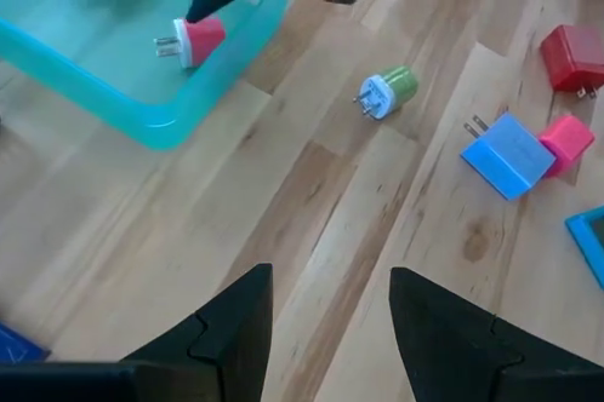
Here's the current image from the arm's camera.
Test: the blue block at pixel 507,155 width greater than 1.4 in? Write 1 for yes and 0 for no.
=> 1
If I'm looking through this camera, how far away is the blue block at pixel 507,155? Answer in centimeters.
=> Roughly 30.4 cm
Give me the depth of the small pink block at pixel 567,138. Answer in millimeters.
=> Roughly 314 mm
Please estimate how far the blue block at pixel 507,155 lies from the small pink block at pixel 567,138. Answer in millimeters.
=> Roughly 57 mm
